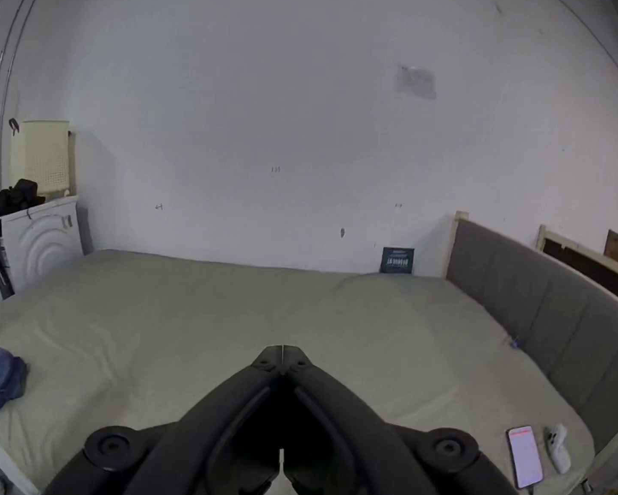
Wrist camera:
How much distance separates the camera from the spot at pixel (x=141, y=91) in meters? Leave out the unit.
0.925
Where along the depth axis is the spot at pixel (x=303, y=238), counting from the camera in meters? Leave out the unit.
1.193
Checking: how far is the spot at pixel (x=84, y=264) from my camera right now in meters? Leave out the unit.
0.894
